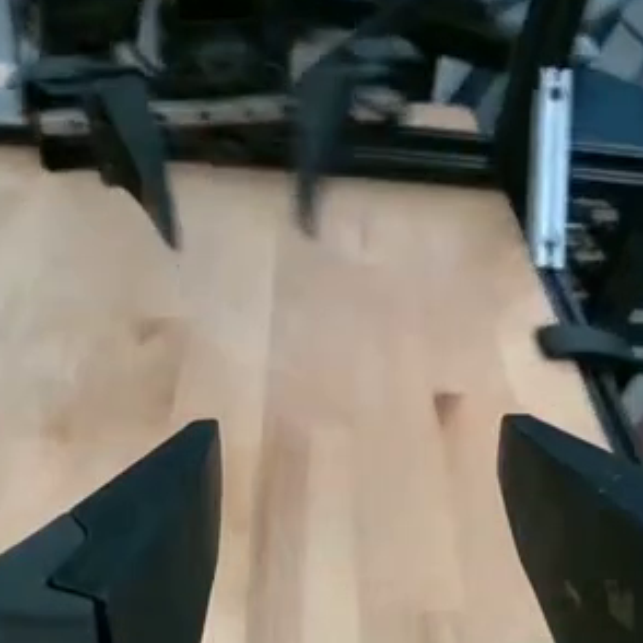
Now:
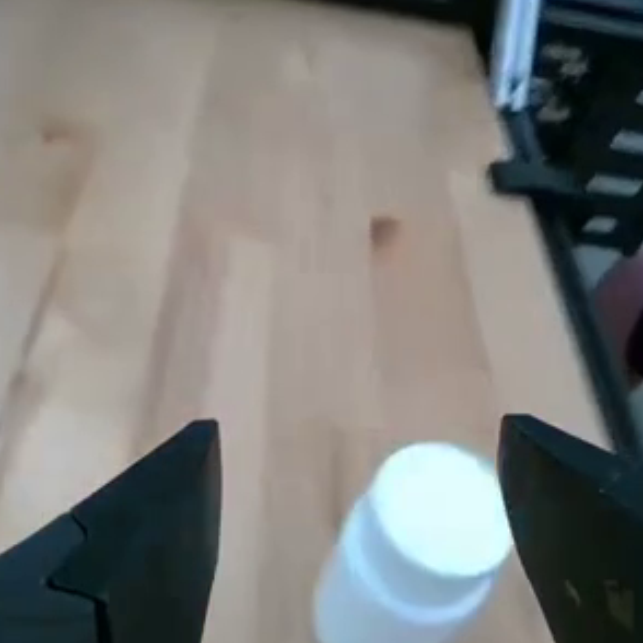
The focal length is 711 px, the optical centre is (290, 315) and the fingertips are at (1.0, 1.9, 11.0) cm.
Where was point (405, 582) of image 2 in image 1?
out of view
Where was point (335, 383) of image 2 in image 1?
[417, 562]
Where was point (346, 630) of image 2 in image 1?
out of view
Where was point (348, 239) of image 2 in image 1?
[415, 415]
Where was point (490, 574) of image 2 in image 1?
out of view
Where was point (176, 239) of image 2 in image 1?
[264, 429]
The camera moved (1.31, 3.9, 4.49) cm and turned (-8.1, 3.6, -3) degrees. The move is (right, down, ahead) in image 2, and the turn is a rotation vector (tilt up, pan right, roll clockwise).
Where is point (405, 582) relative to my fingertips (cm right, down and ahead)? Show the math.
In image 1: out of view, so can't triangulate
Depth by eye ≈ 16.8 cm
Right of the camera = (x - centre x) × depth / focal length = (405 - 290) × 16.8 / 711 = 2.7 cm
Down from the camera = (y - centre y) × depth / focal length = (582 - 315) × 16.8 / 711 = 6.3 cm
From the fingertips = (right, down, depth) - fingertips = (2.7, 6.3, 16.8) - (1.0, 1.9, 11.0) = (1.7, 4.4, 5.8) cm
Between the fingers? no
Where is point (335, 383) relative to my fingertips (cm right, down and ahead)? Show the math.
In image 1: (417, 562)
Lens distortion: small
Without the rotation = (417, 562) rotated by (8.1, -3.6, 3) degrees = (358, 457)
Parallax in y = 457 - 383 = 74 px
Pixels from centre = 457 - 315 = 142 px
Depth = (focal length × move down - pixels from centre × move ahead) / parallax = (711 × 3.9 - 142 × 4.49) / 74 = (2772.9 - 637.58) / 74 = 2135.32 / 74 = 28.9 cm
Right of the camera = (x - centre x) × depth / focal length = (335 - 290) × 28.9 / 711 = 1.8 cm
Down from the camera = (y - centre y) × depth / focal length = (383 - 315) × 28.9 / 711 = 2.8 cm
From the fingertips = (right, down, depth) - fingertips = (1.8, 2.8, 28.9) - (1.0, 1.9, 11.0) = (0.8, 0.9, 17.9) cm
Between the fingers? no
